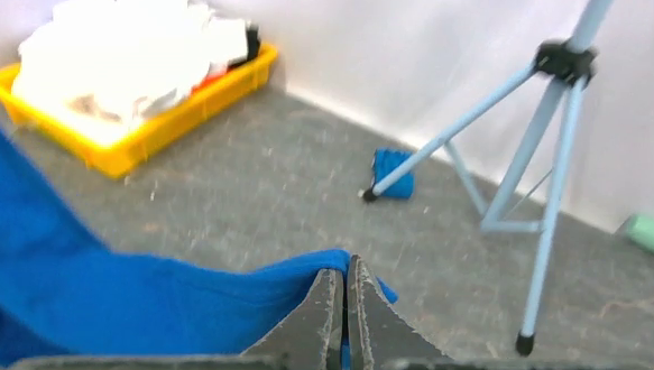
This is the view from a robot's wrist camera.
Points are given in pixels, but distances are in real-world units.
est. distance the spot at pixel 599,7 to the spot at pixel 74,98: 0.64 m.
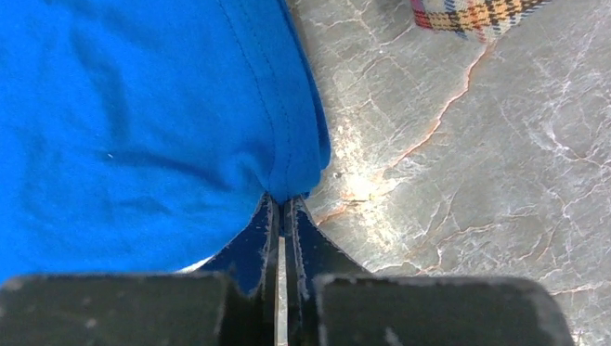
est. distance the spot at pixel 511,237 to the spot at pixel 225,179: 0.12 m.
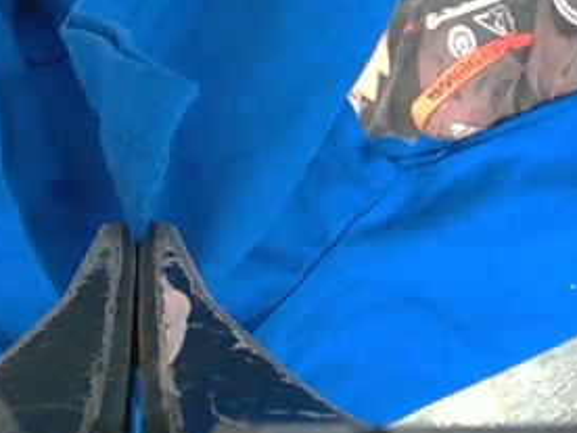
est. distance the spot at pixel 44,295 to the spot at pixel 1,247: 0.02 m.
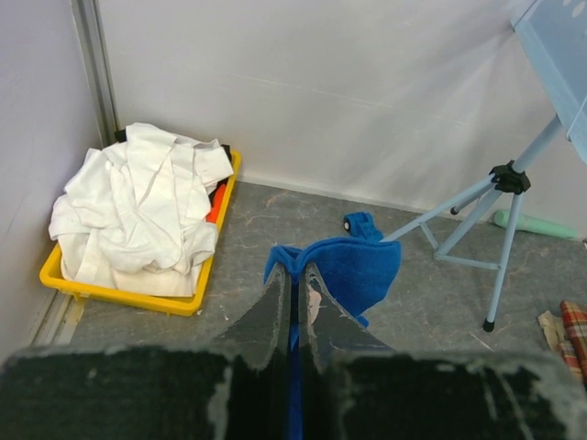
est. distance the spot at pixel 90,326 to the spot at pixel 296,305: 0.64 m.
